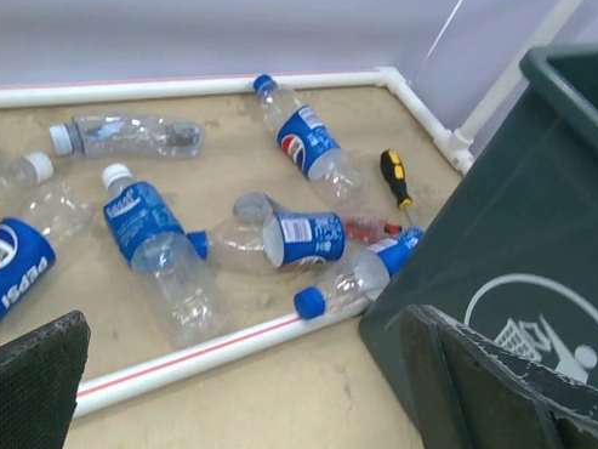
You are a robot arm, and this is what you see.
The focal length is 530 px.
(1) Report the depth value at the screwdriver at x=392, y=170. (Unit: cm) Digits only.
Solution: 75.9
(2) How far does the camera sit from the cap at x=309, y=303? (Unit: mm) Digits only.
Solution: 510
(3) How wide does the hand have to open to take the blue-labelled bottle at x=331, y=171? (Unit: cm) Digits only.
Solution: 6.0
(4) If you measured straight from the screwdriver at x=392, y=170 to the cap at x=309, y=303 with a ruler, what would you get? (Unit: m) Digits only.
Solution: 0.324
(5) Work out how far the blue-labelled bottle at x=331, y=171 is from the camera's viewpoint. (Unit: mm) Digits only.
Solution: 676
